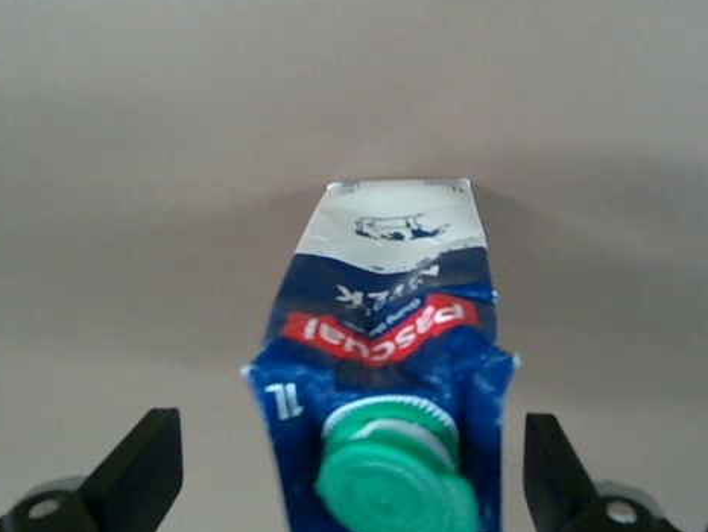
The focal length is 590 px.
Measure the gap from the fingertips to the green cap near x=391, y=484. 4.3 centimetres
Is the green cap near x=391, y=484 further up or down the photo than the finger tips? down
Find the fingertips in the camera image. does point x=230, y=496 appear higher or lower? lower
